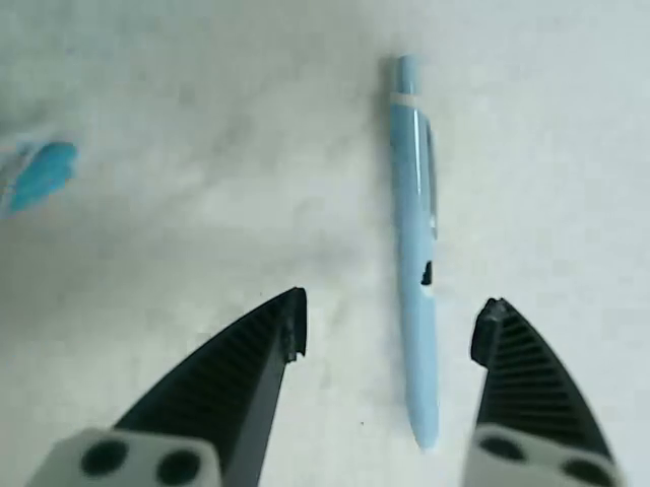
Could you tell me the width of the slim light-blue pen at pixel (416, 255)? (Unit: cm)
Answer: Looks like 1.3 cm.
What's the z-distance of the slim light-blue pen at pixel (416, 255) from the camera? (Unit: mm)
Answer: Looks like 157 mm.
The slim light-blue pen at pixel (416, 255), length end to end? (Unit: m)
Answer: 0.146 m end to end.
